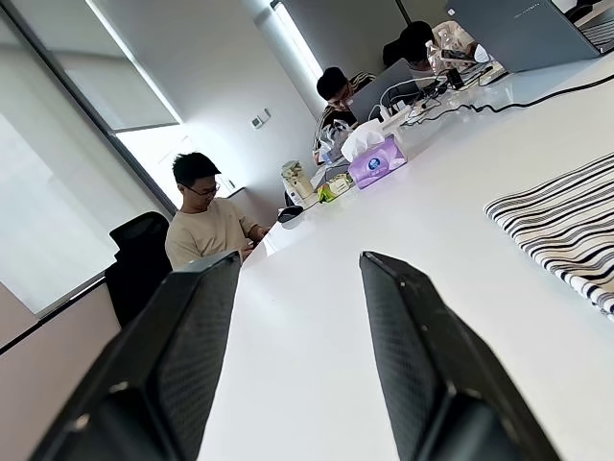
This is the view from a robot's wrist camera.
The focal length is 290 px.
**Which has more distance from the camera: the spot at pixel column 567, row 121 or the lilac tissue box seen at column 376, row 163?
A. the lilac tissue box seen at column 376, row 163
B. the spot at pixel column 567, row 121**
A. the lilac tissue box seen at column 376, row 163

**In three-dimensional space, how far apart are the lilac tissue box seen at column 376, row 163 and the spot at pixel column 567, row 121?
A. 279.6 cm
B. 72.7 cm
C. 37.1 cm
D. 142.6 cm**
C. 37.1 cm

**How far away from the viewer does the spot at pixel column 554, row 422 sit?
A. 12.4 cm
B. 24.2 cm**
A. 12.4 cm

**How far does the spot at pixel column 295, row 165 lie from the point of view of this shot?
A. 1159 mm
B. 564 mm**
A. 1159 mm

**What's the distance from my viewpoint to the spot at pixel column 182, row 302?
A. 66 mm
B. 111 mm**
A. 66 mm

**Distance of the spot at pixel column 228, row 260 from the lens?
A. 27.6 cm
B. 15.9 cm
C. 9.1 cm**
C. 9.1 cm

